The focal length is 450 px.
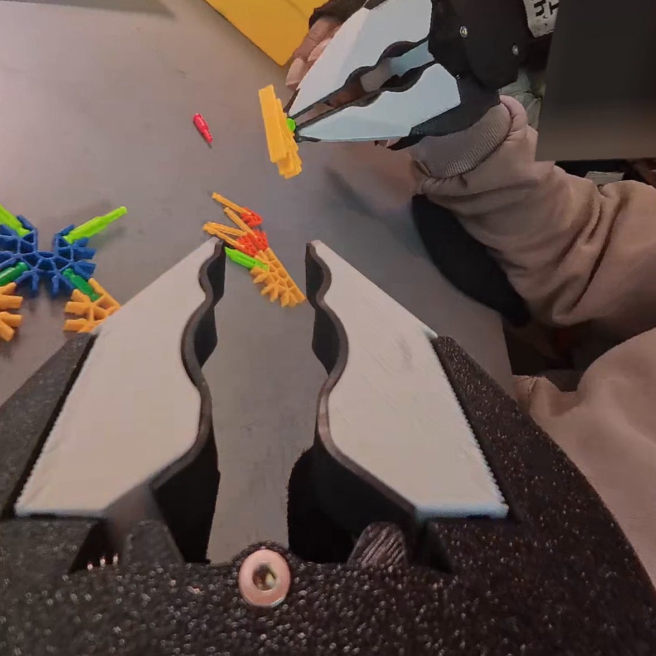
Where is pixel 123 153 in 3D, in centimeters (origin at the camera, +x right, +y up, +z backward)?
(-11.3, 9.6, -22.7)

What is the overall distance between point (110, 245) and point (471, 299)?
1.073 ft

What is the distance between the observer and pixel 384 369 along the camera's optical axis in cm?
9.0

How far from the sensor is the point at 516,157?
0.37 metres

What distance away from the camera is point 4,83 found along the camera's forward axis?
19.5 centimetres

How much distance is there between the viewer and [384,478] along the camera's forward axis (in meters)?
0.07

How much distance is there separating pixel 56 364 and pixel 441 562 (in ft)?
0.24

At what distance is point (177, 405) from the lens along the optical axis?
77 mm

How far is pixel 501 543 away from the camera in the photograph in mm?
66

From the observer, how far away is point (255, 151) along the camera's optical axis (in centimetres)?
31.8

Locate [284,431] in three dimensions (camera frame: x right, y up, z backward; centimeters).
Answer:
(-2.2, -4.7, -21.1)

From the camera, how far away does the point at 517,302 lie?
464 mm

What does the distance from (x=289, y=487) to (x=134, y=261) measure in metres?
0.12

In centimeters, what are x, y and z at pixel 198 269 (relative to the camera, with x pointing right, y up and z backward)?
(-3.4, 1.6, -11.3)

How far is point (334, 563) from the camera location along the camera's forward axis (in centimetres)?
19.0
